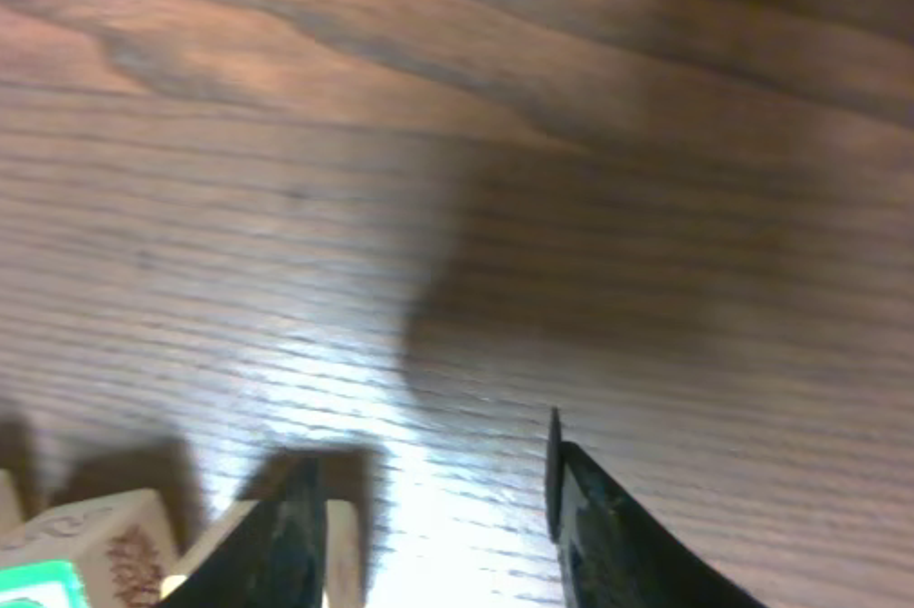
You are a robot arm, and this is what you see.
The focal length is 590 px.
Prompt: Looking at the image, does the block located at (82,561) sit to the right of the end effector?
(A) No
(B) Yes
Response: A

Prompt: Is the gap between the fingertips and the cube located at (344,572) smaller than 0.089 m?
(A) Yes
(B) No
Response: A

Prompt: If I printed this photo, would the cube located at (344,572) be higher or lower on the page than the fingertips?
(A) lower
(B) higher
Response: A

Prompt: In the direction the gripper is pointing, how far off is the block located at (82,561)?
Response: 0.007 m.

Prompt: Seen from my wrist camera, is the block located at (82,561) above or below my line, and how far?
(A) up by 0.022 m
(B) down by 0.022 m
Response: B

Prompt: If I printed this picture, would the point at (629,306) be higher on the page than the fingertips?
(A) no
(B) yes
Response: B

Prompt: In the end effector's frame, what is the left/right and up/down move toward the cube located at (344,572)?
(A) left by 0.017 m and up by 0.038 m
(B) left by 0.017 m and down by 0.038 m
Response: B

